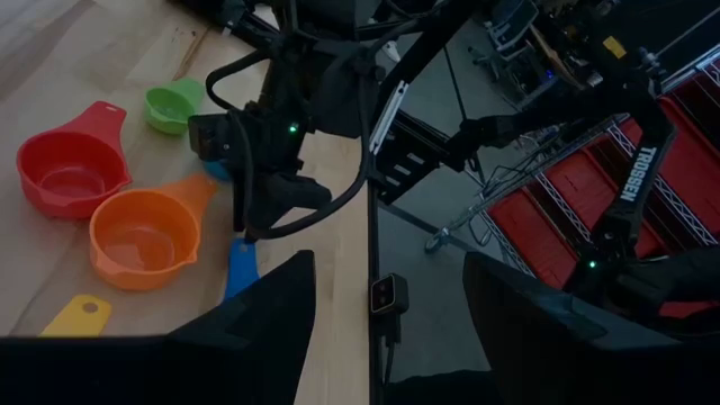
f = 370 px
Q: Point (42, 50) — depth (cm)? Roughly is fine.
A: The camera is 41 centimeters from point (42, 50).
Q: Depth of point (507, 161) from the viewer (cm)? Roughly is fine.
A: That's 321 centimeters.
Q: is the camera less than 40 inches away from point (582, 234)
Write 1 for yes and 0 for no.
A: 0
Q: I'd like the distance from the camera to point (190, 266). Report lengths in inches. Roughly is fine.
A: 15 inches from the camera.
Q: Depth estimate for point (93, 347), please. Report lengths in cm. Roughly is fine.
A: Approximately 3 centimeters.
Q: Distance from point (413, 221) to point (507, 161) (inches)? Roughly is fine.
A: It's about 57 inches.
